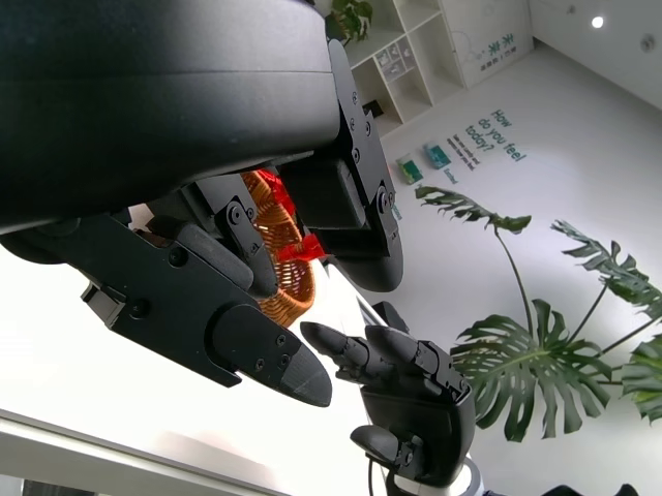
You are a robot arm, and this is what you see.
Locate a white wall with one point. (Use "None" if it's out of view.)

(579, 146)

